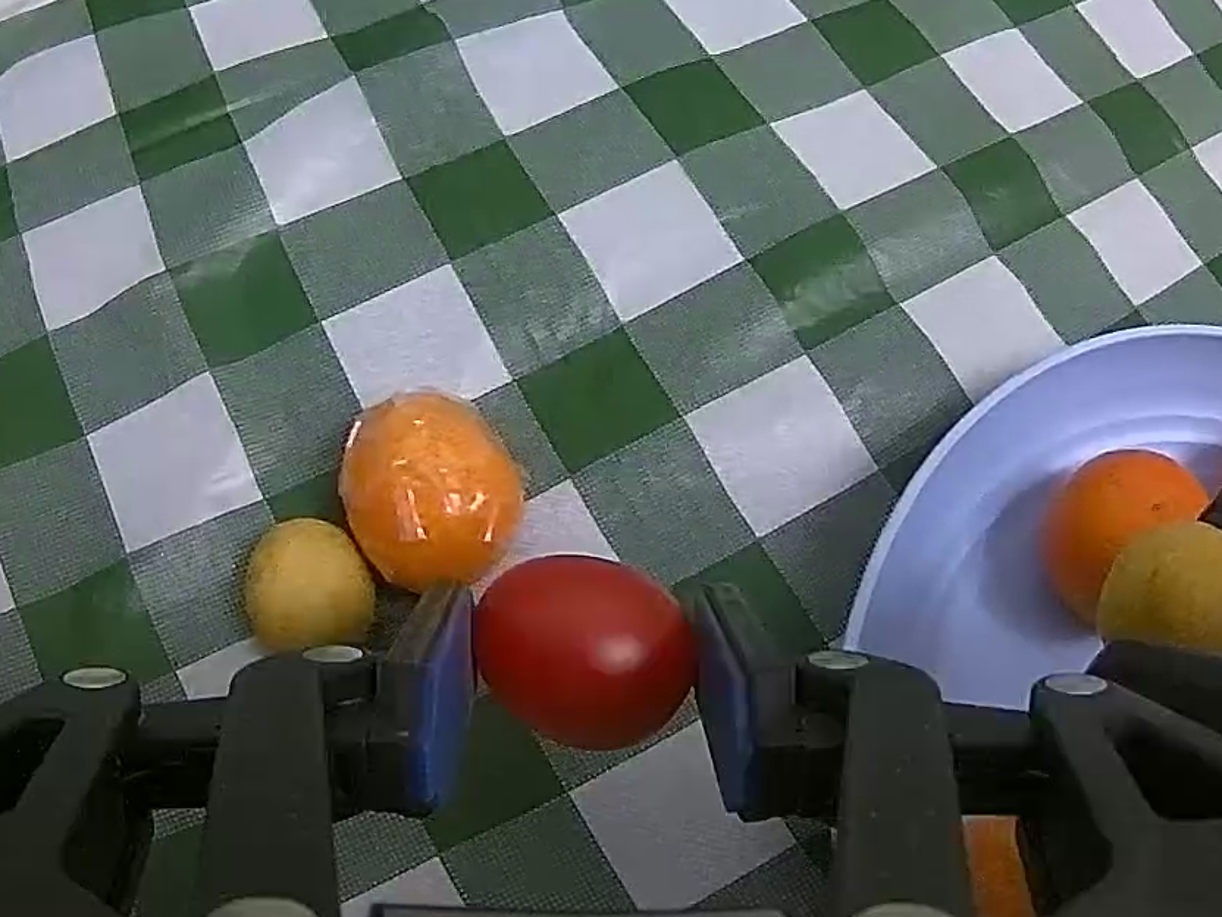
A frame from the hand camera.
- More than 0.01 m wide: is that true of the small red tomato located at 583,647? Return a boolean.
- true
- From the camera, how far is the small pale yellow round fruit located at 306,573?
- The camera depth at the small pale yellow round fruit located at 306,573 is 0.20 m.
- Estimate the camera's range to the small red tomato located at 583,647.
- The small red tomato located at 583,647 is at a depth of 0.14 m.
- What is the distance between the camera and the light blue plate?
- Measured from the camera, the light blue plate is 0.21 m away.
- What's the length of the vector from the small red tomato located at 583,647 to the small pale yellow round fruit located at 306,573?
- Measured point to point, the small red tomato located at 583,647 and the small pale yellow round fruit located at 306,573 are 0.08 m apart.
